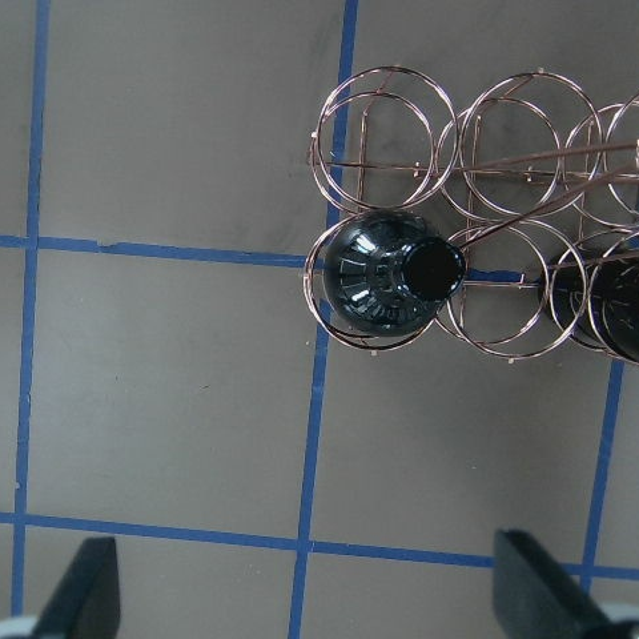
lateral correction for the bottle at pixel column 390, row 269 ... Right
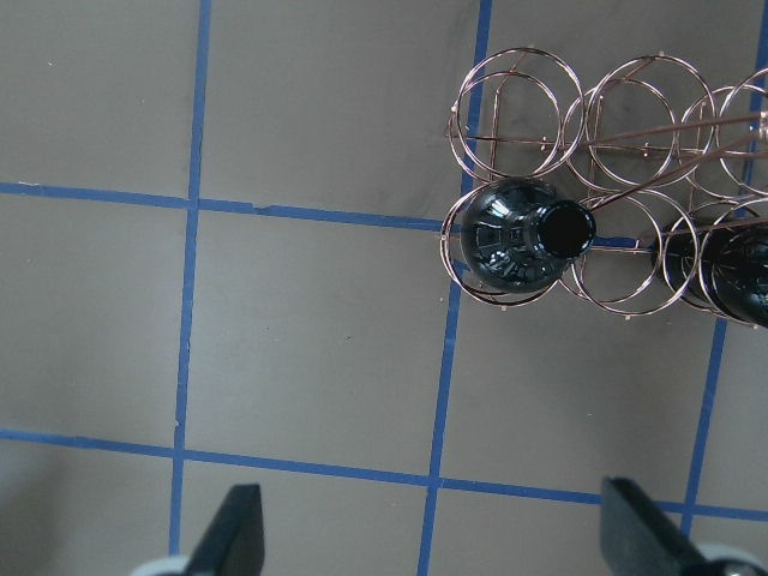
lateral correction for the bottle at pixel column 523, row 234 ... Right
